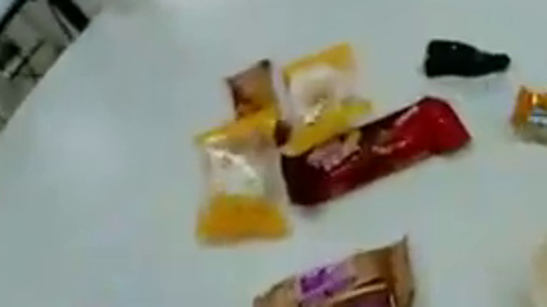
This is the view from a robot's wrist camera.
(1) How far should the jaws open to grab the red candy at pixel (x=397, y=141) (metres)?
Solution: 0.028 m, roughly.
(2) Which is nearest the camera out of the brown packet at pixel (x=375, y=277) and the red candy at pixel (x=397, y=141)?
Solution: The brown packet, by the look of it.
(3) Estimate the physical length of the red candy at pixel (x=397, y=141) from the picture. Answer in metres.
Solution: Somewhere around 0.094 m.
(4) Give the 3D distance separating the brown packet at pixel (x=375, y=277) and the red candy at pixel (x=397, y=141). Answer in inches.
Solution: Around 2.8 in, point to point.
